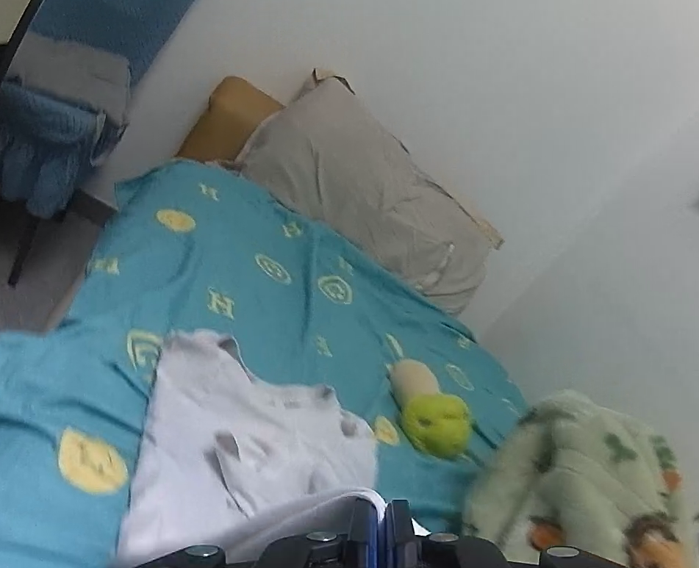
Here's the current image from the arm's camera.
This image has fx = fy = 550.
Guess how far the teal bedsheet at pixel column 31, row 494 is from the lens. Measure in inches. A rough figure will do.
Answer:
Approximately 15 inches
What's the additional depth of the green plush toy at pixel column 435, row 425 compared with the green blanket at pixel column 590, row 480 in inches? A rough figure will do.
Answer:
Approximately 10 inches
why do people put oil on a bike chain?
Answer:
oil cuts down friction and helps keep the chain from wearing out or rusting.
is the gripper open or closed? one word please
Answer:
closed
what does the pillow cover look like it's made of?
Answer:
some kind of woven fabric
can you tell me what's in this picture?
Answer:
a bed with a patterned teal sheet, with a pillow, a white shirt, a small plush-looking item and a pale green blanket on it, and the tip of a gripper at the bottom.
